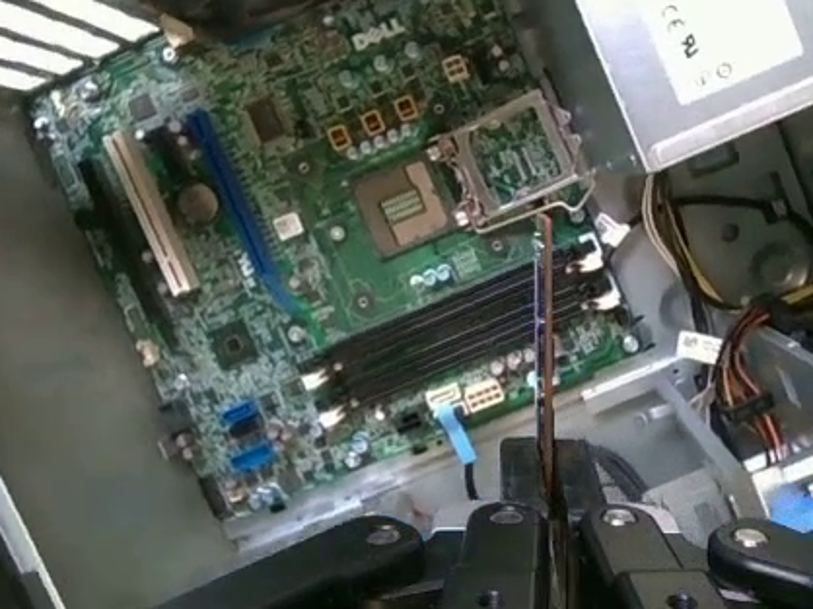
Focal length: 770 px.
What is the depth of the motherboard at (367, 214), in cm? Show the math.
True size ~ 24.7 cm
Endpoints: (124, 312), (571, 132)
Apparent size = sqrt((571 - 124)**2 + (312 - 132)**2) = 482 px
Distance = focal length * true size / apparent size = 770 * 24.7 / 482 = 39.5 cm
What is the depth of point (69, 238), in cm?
38.5
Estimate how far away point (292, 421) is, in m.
0.402
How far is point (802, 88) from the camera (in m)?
0.246
